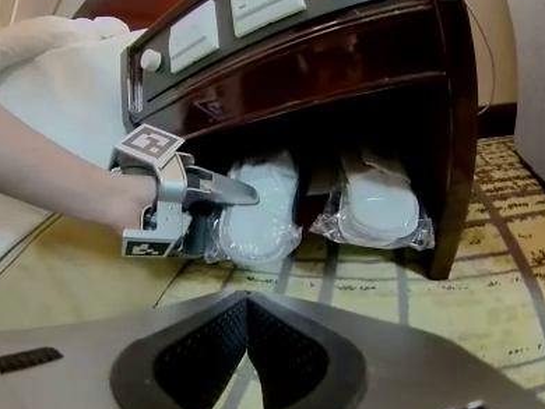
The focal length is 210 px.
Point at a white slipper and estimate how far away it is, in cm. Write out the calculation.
Location: (259, 235)
Edge pixels: (224, 210), (292, 207)
Size in pixels = √((292 - 224)² + (210 - 207)²) = 68 px
True size ≈ 9.2 cm
Distance from the camera = focal length × true size / size in pixels = 210 × 9.2 / 68 = 28.4 cm
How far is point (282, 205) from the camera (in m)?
0.284
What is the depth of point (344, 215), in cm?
24.2
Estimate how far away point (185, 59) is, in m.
0.267
